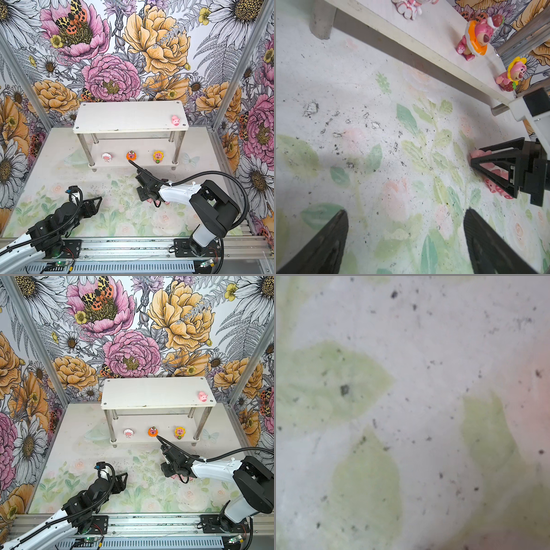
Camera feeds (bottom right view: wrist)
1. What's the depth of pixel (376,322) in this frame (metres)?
0.110 metres
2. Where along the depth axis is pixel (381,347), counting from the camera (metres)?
0.109 metres
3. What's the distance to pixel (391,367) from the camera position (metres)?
0.108 metres
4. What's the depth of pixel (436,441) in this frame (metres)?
0.103 metres
